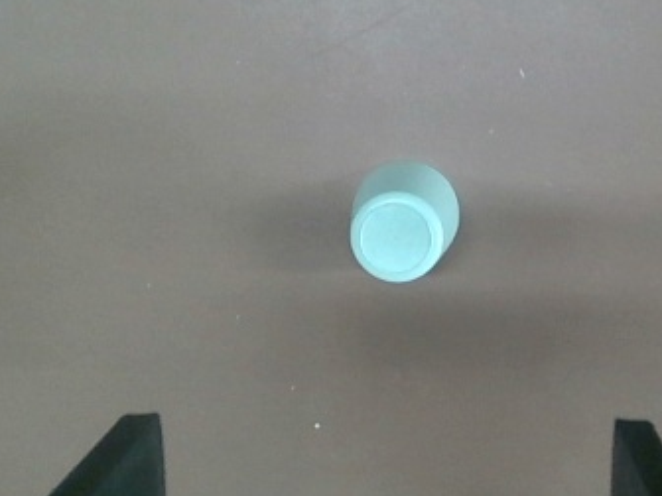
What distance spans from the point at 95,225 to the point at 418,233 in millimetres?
253

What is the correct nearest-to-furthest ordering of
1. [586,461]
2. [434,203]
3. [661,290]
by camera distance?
[434,203]
[661,290]
[586,461]

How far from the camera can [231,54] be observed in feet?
1.763

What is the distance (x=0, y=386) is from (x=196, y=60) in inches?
11.36

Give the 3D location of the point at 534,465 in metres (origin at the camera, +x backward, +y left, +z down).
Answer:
(-0.570, -0.152, 0.161)

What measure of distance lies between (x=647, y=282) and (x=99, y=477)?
1.540ft

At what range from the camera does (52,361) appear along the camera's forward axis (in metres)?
0.613

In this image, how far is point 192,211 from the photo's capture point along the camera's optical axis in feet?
1.865

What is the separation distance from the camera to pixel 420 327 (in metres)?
0.561

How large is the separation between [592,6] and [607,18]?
0.014m

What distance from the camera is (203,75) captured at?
544 millimetres

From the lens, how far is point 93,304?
0.597 metres

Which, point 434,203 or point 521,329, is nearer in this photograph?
point 434,203

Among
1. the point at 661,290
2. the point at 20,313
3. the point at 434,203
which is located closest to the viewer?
the point at 434,203

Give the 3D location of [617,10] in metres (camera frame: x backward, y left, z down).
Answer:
(-0.486, -0.195, -0.161)

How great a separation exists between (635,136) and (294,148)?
240 millimetres

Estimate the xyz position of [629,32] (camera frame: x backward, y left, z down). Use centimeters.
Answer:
(-48.7, -20.3, -14.7)

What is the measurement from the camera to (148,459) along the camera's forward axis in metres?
0.157

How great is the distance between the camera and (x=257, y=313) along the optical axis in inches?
22.77

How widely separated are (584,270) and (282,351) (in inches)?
8.94

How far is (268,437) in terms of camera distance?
59.9cm

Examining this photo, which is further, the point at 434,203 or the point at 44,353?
the point at 44,353

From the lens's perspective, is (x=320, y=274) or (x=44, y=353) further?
(x=44, y=353)
